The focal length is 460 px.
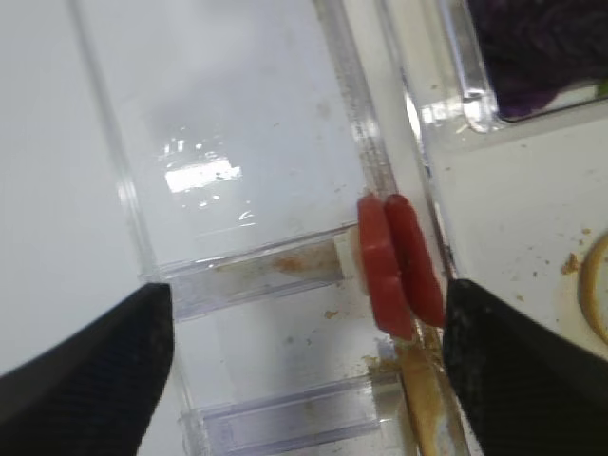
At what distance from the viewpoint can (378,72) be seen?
305 millimetres

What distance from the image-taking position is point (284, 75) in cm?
31.2

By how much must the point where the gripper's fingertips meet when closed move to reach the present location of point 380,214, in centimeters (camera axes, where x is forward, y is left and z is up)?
(12.5, -3.9, 2.4)

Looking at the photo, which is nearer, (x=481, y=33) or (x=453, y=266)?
(x=481, y=33)

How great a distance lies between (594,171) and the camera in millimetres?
295

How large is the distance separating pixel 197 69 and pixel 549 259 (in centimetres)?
26.2

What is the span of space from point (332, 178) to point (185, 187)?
101 mm

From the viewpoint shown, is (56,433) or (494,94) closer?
(56,433)

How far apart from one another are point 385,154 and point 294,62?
8.6 cm

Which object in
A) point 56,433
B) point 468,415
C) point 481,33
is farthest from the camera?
point 481,33

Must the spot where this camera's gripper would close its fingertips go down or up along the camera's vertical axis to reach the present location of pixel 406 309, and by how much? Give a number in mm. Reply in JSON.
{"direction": "down", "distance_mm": 27}

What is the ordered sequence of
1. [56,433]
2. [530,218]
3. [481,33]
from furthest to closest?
[530,218] > [481,33] > [56,433]

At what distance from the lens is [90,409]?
8.0cm

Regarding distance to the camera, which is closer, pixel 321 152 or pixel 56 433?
pixel 56 433

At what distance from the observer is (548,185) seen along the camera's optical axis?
0.297 m

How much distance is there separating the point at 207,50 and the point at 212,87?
25mm

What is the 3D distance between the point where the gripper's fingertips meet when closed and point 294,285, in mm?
196

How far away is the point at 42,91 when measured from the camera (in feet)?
1.074

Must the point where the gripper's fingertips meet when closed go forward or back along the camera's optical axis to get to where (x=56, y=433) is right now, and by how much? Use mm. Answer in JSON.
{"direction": "back", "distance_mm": 52}

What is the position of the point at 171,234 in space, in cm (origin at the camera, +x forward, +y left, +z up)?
(32.2, 9.2, -1.9)

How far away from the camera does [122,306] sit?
0.335ft

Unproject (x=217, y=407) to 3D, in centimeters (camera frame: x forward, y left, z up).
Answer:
(32.1, 6.0, -13.8)

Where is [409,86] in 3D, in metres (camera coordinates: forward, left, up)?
(0.303, -0.068, 0.077)

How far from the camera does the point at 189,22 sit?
1.039 ft

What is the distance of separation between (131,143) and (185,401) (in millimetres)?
181

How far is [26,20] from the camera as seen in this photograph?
1.074 ft

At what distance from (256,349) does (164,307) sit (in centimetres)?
21.4
